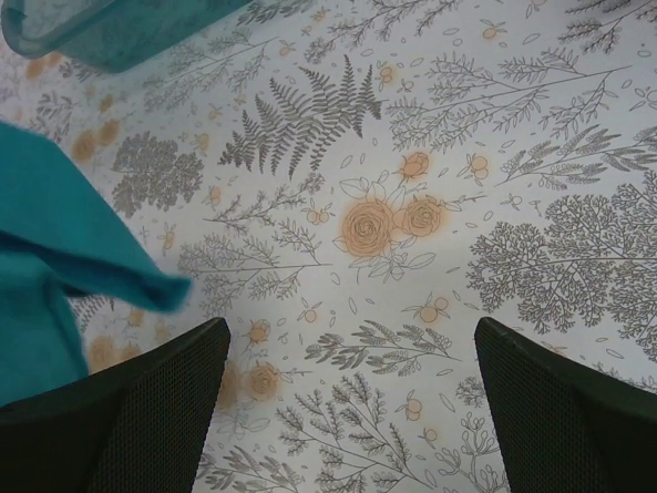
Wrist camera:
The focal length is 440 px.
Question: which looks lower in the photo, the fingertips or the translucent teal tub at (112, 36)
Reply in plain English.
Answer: In the photo, the fingertips appear lower than the translucent teal tub at (112, 36).

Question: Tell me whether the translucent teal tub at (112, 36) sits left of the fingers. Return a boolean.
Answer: True

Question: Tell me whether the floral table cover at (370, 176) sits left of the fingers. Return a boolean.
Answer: False

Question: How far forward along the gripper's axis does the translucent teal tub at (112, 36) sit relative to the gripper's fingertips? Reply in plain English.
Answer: Around 36.7 centimeters to go.

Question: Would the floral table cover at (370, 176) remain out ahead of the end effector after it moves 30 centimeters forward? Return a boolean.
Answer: False

